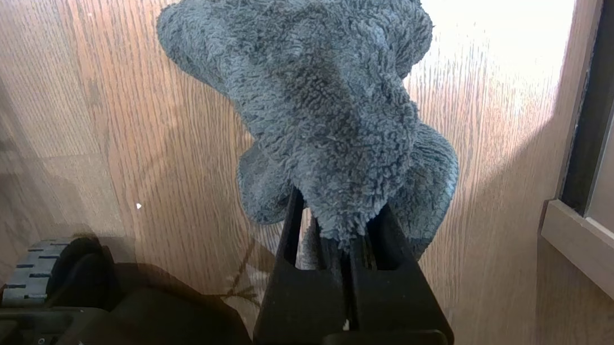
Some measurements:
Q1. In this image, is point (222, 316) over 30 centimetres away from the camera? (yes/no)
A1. Yes.

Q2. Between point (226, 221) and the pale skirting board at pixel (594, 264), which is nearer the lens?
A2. The pale skirting board at pixel (594, 264).

